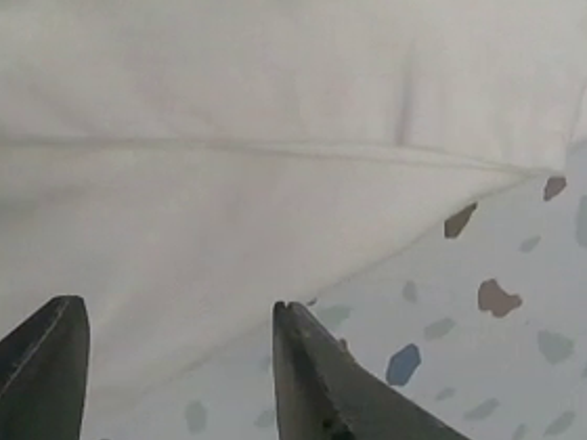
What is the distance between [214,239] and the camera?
0.802 ft

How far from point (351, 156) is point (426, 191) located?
3.0 centimetres

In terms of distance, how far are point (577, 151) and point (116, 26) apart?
0.165 m

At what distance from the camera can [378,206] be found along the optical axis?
262 mm

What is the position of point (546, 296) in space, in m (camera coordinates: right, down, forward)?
(0.090, 0.027, 0.302)

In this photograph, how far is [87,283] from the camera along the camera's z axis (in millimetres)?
232

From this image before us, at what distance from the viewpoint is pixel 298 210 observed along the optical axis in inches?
9.94

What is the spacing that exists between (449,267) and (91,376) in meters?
0.123

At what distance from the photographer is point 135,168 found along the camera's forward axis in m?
0.228

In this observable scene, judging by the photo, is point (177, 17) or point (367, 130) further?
point (367, 130)

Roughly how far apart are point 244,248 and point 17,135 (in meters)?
0.076

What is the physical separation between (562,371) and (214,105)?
17.3 cm

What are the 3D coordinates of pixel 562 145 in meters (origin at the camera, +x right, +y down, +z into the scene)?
(0.081, -0.023, 0.254)

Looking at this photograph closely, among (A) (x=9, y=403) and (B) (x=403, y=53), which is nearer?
(A) (x=9, y=403)

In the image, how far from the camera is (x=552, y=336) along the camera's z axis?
30.8 cm

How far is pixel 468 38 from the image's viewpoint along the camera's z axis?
10.07 inches

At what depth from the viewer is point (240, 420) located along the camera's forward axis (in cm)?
26.6

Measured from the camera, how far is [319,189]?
0.253 metres

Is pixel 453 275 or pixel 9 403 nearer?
pixel 9 403

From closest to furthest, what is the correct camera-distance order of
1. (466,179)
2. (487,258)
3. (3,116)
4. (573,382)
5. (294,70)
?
(3,116) < (294,70) < (466,179) < (487,258) < (573,382)

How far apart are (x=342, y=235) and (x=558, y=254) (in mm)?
87

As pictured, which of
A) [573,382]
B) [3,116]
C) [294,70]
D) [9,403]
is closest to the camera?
[9,403]

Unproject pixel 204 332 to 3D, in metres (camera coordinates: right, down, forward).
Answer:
(-0.028, 0.034, 0.252)
